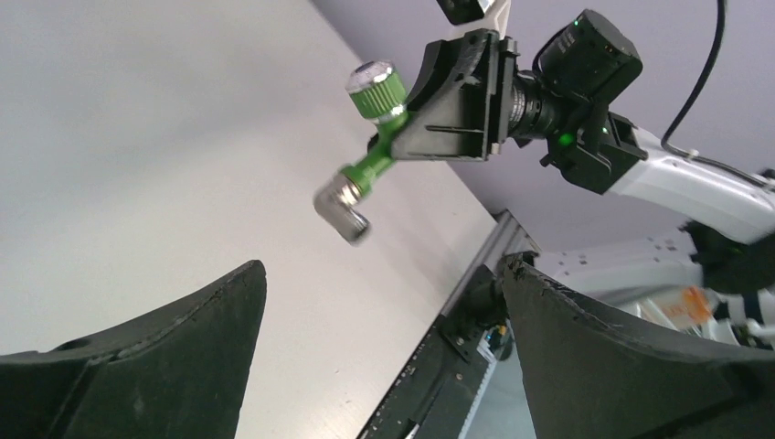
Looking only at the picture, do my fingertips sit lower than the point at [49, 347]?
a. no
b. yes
a.
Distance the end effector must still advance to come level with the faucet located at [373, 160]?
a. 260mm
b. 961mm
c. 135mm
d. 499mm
c.
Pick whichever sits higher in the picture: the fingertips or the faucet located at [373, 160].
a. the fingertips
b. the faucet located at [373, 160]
b.
